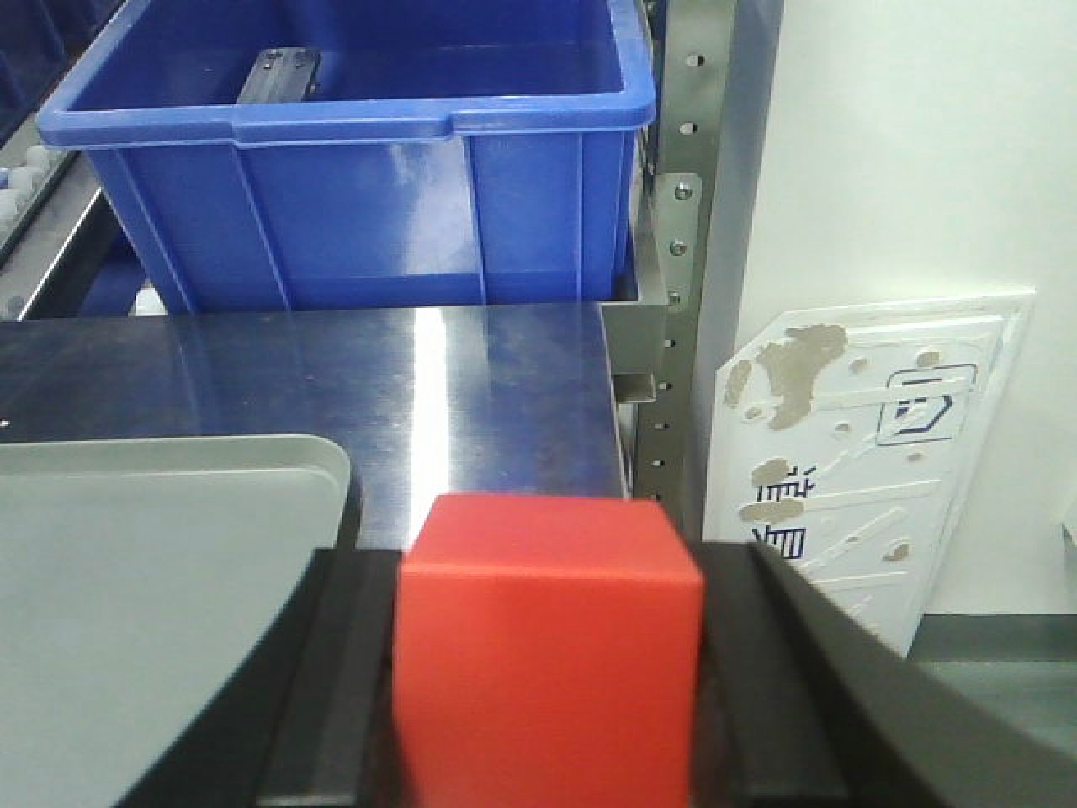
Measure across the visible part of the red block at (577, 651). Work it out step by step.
True size ≈ 3.2 cm
Edges: (394, 651), (697, 651)
Size in pixels = 697 − 394 = 303 px
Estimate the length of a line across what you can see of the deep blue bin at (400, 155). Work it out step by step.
True size ≈ 31.5 cm
Edges: (90, 155), (631, 155)
Size in pixels = 631 − 90 = 541 px
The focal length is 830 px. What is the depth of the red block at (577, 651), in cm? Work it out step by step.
Depth = focal length × true size ÷ size in pixels = 830 × 3.2 ÷ 303 = 8.8 cm
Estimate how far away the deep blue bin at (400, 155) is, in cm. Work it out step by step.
Depth = focal length × true size ÷ size in pixels = 830 × 31.5 ÷ 541 = 48.3 cm
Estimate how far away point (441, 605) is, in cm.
8.7
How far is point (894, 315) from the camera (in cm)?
84.0
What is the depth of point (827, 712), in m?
0.080
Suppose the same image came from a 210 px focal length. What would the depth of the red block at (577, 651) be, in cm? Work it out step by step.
Depth = focal length × true size ÷ size in pixels = 210 × 3.2 ÷ 303 = 2.2 cm
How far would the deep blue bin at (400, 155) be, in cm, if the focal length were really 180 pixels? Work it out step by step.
Depth = focal length × true size ÷ size in pixels = 180 × 31.5 ÷ 541 = 10.5 cm
